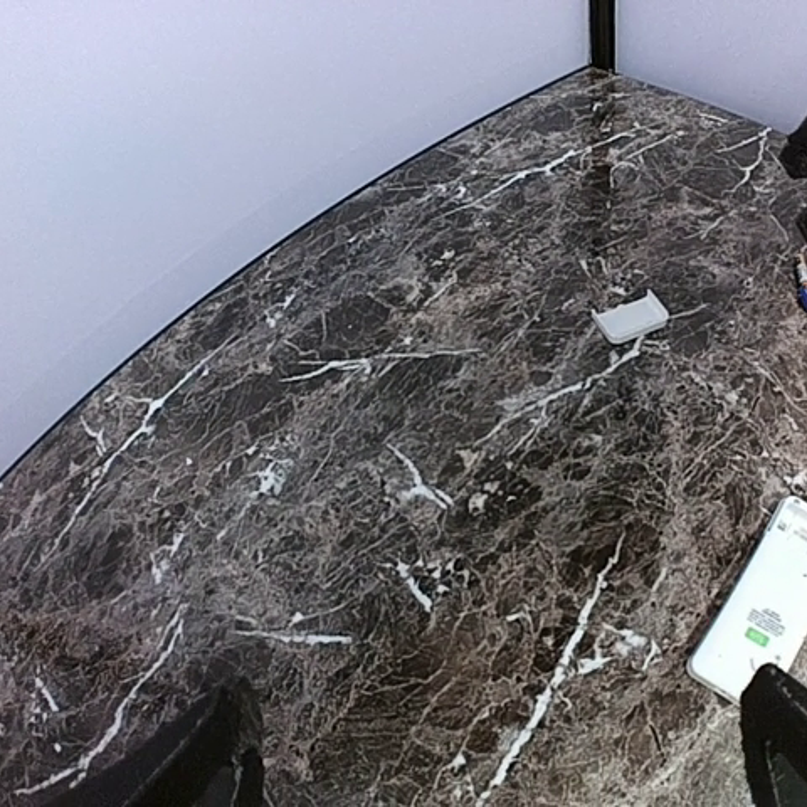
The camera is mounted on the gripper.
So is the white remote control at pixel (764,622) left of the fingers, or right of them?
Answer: right
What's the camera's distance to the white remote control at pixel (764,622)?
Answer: 29.4 cm
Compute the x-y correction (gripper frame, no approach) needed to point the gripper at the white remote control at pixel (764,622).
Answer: 15.6 cm right / 14.8 cm down
